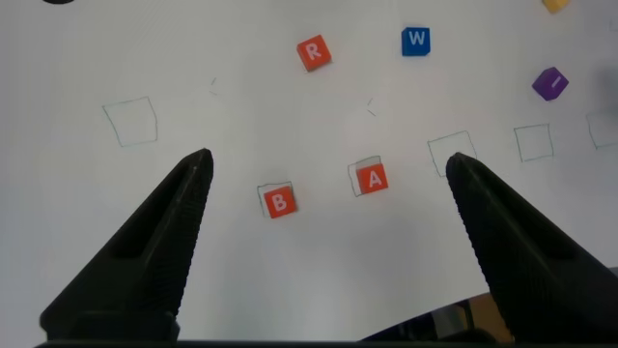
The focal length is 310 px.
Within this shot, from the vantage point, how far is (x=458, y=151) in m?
0.394

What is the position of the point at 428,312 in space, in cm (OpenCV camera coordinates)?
(16.0, 17.8, 39.6)

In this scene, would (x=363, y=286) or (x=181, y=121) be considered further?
(x=363, y=286)

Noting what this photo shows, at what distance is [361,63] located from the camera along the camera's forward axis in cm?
37.8

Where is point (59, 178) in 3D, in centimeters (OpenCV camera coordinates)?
(-26.5, 0.6, 33.5)

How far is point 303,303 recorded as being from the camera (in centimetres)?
36.8

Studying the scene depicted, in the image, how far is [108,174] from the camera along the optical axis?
13.43 inches

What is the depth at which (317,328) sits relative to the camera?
0.370 metres

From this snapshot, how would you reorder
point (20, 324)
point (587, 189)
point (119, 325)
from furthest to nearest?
point (587, 189) > point (20, 324) > point (119, 325)

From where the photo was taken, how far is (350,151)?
37.6 cm

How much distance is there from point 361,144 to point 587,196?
0.326 meters

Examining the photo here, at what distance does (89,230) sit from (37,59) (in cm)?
19.3

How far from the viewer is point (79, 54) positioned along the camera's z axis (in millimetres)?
338

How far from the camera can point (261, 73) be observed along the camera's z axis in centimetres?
36.2

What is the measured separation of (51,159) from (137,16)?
7.20 inches

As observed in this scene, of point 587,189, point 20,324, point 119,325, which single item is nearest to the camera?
point 119,325

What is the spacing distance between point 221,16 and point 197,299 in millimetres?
324

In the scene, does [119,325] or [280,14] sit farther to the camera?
[280,14]

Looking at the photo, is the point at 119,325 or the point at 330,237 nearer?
the point at 119,325

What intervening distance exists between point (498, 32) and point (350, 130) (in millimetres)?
240

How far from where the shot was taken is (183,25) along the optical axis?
351mm

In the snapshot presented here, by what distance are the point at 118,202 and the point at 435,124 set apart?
386 millimetres

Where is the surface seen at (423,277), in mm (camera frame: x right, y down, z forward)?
(150, 131, 388)
